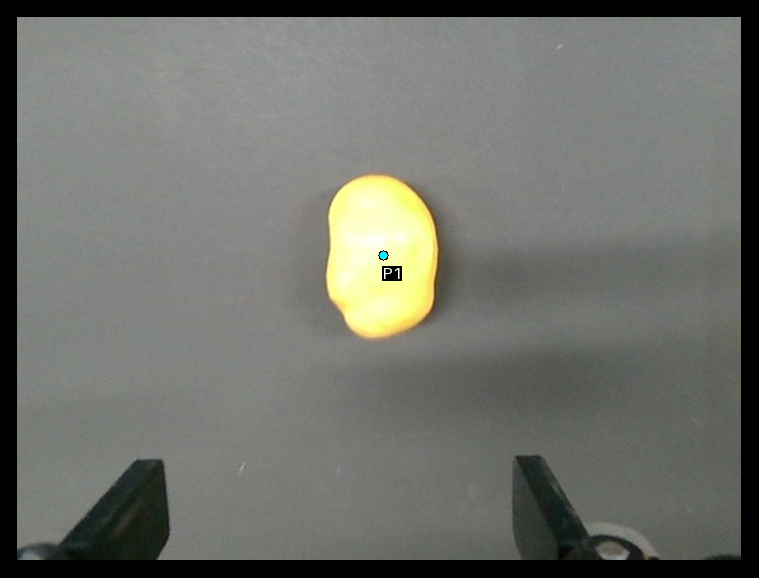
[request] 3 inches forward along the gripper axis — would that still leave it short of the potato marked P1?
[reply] yep
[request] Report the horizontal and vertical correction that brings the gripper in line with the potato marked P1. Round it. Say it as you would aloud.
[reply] zero inches right, then two inches up
